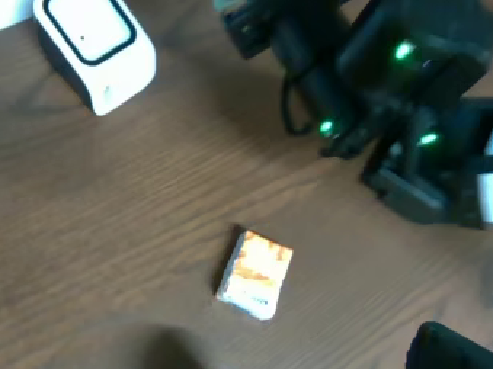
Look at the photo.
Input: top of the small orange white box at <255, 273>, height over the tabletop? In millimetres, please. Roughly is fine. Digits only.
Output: 32
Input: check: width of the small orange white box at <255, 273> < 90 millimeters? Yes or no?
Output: Yes.
